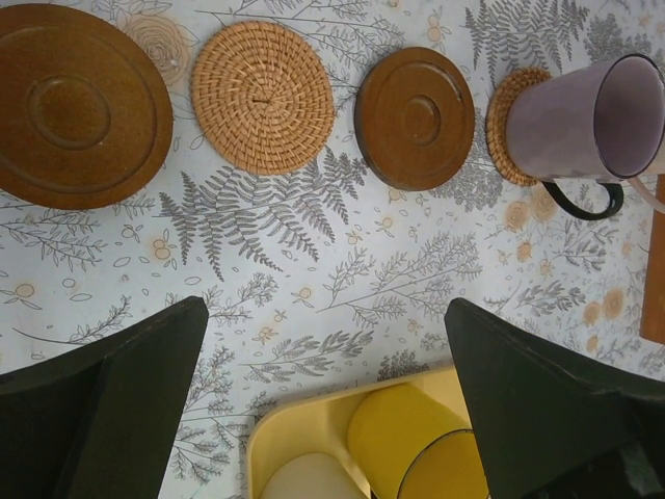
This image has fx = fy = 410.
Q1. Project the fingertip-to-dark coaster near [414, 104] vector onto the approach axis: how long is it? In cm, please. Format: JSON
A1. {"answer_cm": 21.4}

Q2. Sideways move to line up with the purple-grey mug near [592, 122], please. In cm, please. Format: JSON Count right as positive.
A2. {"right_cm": 18.4}

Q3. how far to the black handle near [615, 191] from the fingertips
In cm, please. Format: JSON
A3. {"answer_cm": 29.0}

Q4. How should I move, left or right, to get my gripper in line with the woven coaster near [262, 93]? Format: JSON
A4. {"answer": "left"}

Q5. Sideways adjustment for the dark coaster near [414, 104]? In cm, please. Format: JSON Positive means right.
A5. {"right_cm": 6.6}

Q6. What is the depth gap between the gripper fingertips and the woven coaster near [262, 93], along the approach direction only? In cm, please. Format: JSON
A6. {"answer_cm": 17.4}

